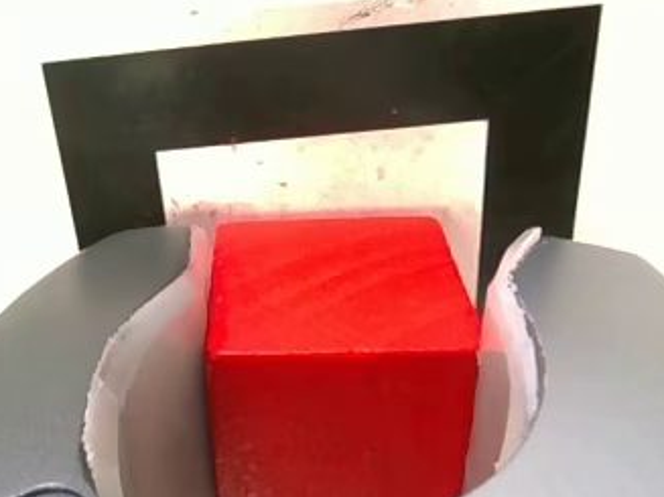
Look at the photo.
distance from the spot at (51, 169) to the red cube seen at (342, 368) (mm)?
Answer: 72 millimetres
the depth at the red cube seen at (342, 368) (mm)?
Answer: 111 millimetres
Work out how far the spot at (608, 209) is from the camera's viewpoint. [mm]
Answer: 164 millimetres
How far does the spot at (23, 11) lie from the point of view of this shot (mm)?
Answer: 134 millimetres
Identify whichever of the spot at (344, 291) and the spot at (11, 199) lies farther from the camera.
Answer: The spot at (11, 199)
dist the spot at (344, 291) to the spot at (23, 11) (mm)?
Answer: 73 millimetres
